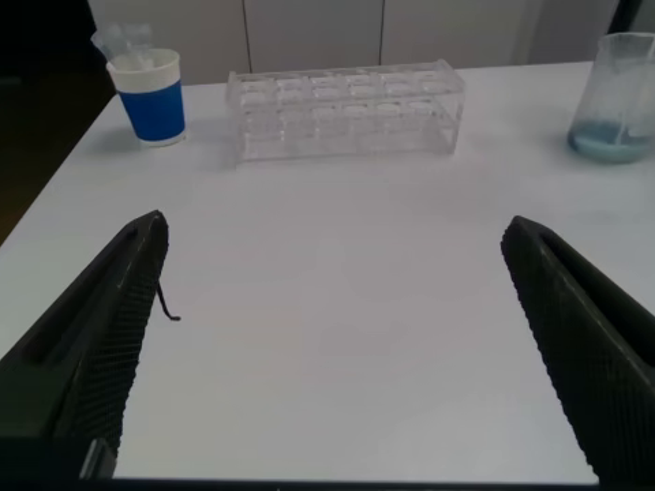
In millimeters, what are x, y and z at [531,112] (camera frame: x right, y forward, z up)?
(246, 551, 161)

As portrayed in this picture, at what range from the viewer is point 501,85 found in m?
0.615

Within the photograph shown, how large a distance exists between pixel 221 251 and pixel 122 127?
287 mm

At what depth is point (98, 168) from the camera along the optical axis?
0.466 metres

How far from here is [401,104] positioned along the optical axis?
0.455 meters

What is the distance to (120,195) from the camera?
427 mm

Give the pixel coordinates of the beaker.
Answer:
(633,94)

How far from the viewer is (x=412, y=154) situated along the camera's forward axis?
1.567 feet

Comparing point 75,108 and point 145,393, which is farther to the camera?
point 75,108

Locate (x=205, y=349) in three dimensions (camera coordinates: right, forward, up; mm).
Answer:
(-82, 292, -70)

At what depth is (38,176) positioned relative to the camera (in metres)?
1.867

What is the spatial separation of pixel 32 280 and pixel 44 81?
117.44 inches

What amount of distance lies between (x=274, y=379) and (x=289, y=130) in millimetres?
273

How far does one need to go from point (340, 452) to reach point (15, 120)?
275.7cm

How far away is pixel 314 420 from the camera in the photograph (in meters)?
0.257

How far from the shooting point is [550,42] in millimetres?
1285

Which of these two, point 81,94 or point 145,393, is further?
point 81,94

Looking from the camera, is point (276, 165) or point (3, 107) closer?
point (276, 165)
